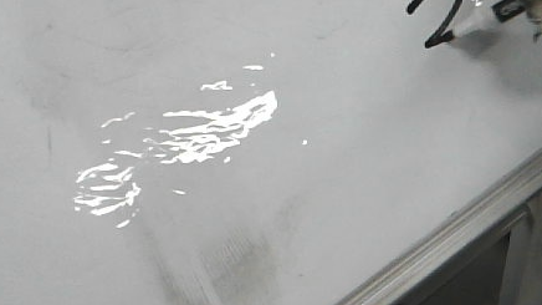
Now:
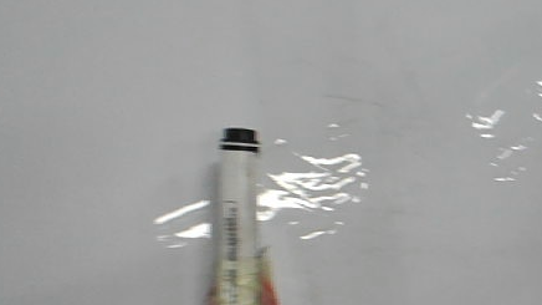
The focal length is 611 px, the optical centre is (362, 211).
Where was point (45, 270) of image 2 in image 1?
out of view
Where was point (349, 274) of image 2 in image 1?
[169, 163]
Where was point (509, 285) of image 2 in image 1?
[353, 152]
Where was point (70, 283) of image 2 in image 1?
out of view
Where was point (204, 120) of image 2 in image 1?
out of view
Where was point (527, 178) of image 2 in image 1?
[355, 34]
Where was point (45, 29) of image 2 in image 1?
out of view
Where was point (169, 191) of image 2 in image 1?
out of view
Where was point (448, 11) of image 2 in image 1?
out of view
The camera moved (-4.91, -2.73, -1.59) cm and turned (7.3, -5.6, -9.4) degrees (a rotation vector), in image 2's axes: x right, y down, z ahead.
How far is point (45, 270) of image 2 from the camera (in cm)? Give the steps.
In image 1: out of view, so can't triangulate
Depth ≈ 24.1 cm
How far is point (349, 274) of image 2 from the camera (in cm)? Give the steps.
In image 1: (169, 163)
Lens distortion: small
Corrected for the turn = (169, 163) rotated by (-7.3, 5.6, 9.4) degrees = (237, 216)
Shift in x = 237 - 349 = -112 px
Pixels from centre = 237 - 362 = -125 px
Depth = (focal length × move right - pixels from centre × move ahead) / shift = (611 × (-4.91) - (-125) × (-1.59)) / (-112) = (-3000.01 - 198.75) / (-112) = -3198.76 / (-112) = 28.6 cm
